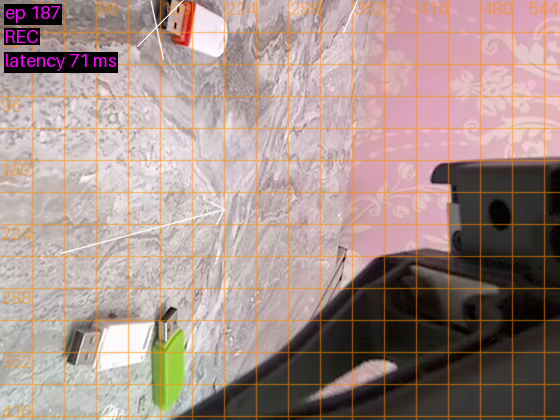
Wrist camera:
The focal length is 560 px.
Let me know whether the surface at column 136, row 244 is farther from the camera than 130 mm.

Yep

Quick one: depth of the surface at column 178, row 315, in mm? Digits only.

308

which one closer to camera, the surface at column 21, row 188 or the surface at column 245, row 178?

surface at column 21, row 188

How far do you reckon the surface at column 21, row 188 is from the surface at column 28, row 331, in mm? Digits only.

49

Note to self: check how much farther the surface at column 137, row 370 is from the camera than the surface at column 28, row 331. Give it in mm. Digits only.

85

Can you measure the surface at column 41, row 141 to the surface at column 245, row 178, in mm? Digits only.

190

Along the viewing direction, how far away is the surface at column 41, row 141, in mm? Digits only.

173

